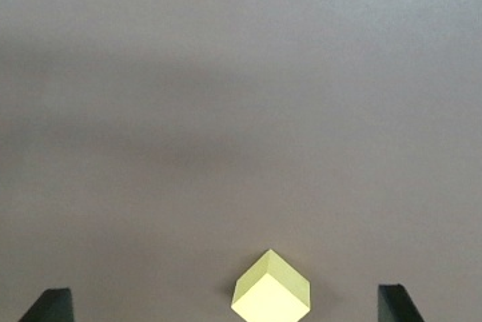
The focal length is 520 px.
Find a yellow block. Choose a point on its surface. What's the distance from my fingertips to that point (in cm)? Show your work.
Where the fingertips would meet: pixel (226, 294), depth: about 16.4 cm
Yellow block: pixel (271, 294), depth: about 55.6 cm
Ahead = object depth - fingertip depth = 55.6 - 16.4 = 39.2 cm
Right of the fingertips: about 2.2 cm
Down from the fingertips: about 14.3 cm
Total distance = sqrt(ahead^2 + right^2 + down^2) = sqrt(39.2^2 + 2.2^2 + 14.3^2) = 41.8 cm
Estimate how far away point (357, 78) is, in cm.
56.4
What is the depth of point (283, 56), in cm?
56.5
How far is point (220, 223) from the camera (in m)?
0.607
